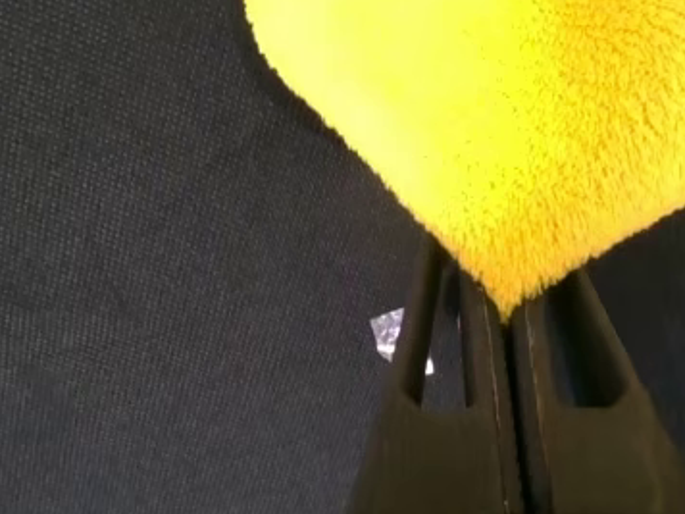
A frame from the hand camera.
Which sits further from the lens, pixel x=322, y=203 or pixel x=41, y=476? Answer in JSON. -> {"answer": "pixel x=41, y=476"}
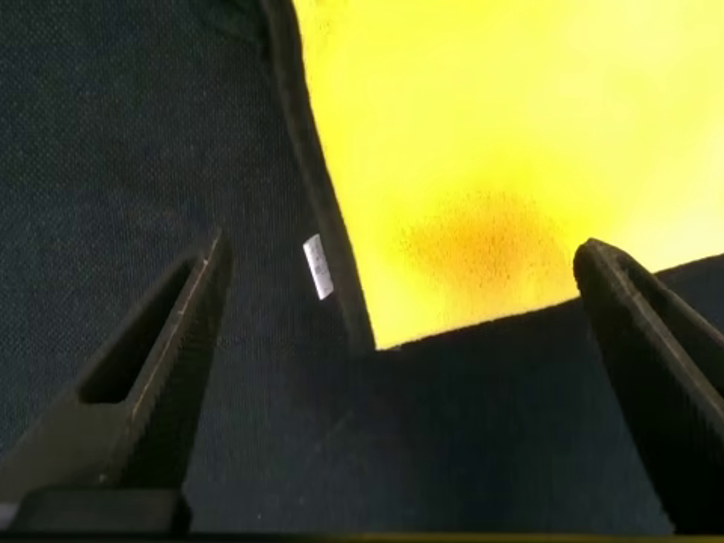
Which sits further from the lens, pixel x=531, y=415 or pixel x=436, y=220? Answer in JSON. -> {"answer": "pixel x=531, y=415"}
